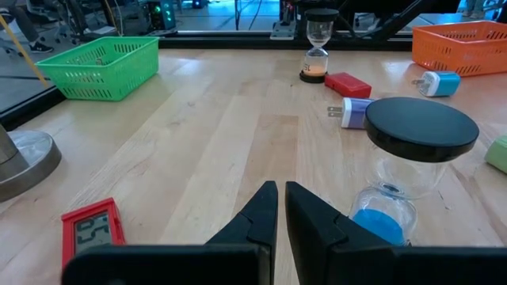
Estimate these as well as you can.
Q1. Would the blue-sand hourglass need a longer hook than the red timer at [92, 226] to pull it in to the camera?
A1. No.

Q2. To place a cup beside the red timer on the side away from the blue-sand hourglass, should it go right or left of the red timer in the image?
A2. Left.

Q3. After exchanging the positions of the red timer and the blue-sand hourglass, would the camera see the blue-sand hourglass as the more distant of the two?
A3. Yes.

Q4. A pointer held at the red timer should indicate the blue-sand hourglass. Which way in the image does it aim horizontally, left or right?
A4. Right.

